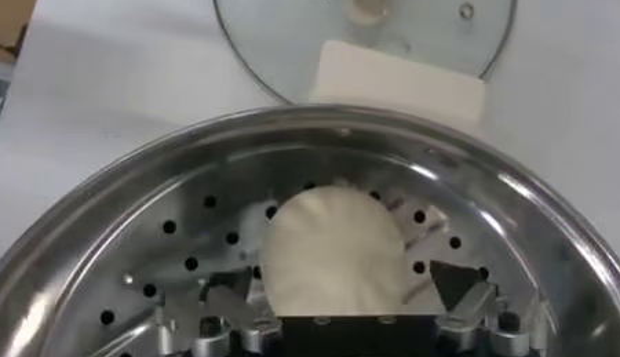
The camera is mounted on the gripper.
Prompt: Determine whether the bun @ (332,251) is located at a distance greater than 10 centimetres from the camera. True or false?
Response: true

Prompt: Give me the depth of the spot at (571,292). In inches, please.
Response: around 8.2 inches

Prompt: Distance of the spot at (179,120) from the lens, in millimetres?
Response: around 389 millimetres

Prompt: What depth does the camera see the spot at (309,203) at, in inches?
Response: around 9.6 inches

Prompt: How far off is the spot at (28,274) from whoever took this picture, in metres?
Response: around 0.213 metres

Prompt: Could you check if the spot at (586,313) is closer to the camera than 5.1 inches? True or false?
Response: false

